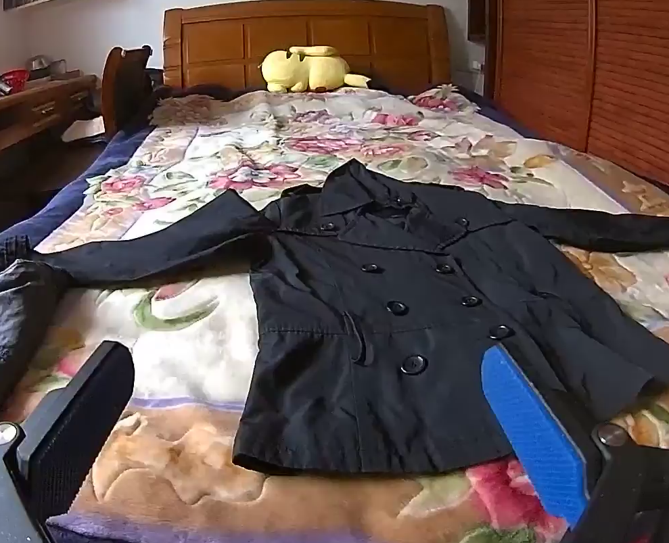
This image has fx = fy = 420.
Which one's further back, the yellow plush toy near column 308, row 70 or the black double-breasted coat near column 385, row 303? For the yellow plush toy near column 308, row 70 versus the black double-breasted coat near column 385, row 303, the deeper object is the yellow plush toy.
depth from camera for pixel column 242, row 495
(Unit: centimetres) The camera sees pixel column 242, row 495 at a depth of 25.6cm.
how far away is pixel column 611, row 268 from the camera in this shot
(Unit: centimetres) Pixel column 611, row 268 has a depth from the camera of 55.4cm.
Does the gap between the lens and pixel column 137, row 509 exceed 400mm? No.
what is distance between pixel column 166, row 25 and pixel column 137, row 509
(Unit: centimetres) The segment joining pixel column 166, row 25 and pixel column 137, row 509 has a length of 198.9cm.
